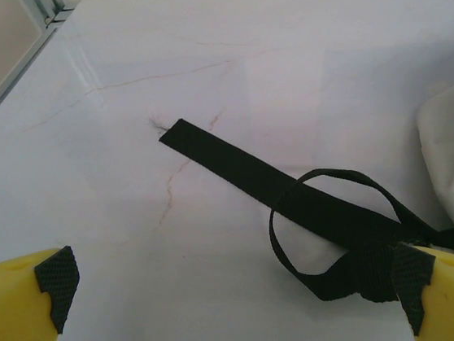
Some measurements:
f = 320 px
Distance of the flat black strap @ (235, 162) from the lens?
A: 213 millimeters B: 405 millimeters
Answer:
A
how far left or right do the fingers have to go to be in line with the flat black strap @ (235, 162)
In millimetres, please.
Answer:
3 millimeters right
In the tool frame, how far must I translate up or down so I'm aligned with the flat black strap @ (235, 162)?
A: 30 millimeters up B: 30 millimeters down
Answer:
B
